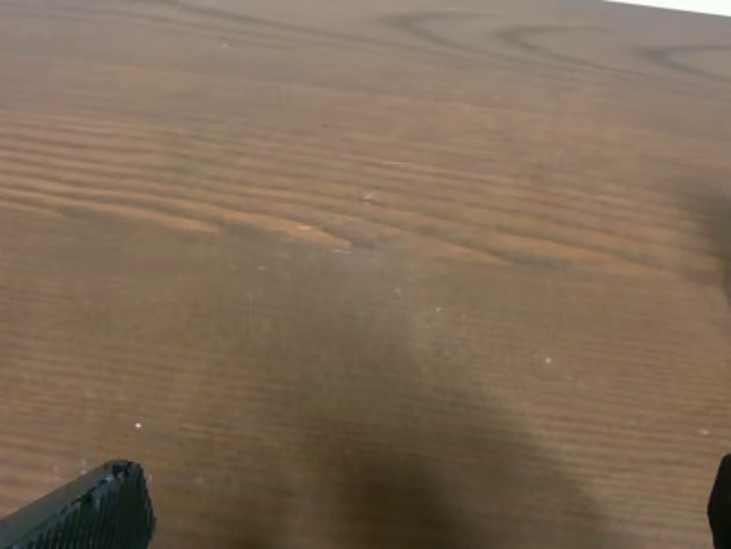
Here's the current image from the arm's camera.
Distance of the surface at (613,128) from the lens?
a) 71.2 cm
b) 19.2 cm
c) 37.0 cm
c) 37.0 cm
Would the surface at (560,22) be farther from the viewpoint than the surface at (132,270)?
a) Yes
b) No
a) Yes
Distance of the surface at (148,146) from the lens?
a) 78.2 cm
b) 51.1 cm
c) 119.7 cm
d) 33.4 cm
d) 33.4 cm
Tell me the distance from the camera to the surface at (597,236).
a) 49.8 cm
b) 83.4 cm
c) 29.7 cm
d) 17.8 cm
c) 29.7 cm
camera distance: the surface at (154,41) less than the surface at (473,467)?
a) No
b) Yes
a) No
